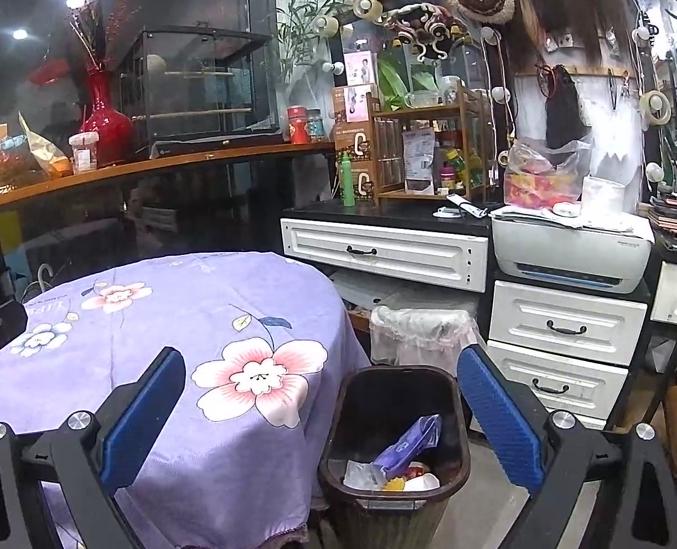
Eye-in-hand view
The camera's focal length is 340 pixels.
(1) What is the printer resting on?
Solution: The printer is resting on top of a cabinet with white drawers.
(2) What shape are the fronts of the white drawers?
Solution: The white drawer fronts are rectangular.
(3) What is the distance between the camera and the dark bin seen at 392,508 in cm?
Solution: About 34.8 cm
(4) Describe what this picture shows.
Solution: A cluttered room is seen between two blue-padded gripper fingers, with a purple flowered cloth over a table, a dark bin holding some trash, white drawers, a printer and a shelf with a red vase.
